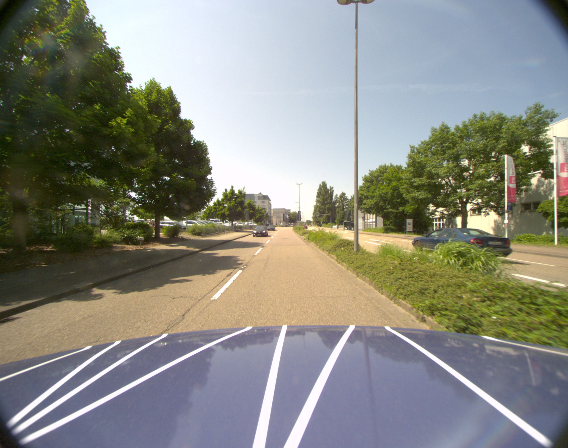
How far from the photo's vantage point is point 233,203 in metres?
32.8

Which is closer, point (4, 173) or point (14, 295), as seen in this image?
point (14, 295)

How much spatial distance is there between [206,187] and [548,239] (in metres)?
24.9

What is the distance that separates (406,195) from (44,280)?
30780 millimetres

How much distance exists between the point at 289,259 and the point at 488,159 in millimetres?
28724

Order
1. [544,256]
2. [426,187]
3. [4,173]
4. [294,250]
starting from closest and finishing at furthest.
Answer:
[4,173] → [544,256] → [294,250] → [426,187]

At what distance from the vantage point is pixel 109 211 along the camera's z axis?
14.0 metres

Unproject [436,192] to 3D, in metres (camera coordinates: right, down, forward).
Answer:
(17.90, -3.99, 23.57)

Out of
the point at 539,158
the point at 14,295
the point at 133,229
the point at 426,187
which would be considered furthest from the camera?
the point at 426,187

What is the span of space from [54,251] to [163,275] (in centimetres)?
627

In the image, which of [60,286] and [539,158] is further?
[539,158]

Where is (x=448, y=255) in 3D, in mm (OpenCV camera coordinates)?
(3554, 627, 4331)

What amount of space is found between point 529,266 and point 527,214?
26442 mm

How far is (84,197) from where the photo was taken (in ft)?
23.6

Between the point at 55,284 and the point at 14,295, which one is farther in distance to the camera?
the point at 55,284

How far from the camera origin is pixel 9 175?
253 inches

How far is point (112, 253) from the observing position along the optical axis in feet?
33.1

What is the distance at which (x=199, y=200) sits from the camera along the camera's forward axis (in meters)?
14.3

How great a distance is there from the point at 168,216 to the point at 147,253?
540 cm

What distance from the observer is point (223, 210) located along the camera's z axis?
33.6m

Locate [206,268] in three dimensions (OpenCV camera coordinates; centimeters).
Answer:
(-314, 168, 801)

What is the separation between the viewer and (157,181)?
14825mm

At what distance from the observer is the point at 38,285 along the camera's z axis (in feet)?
17.4
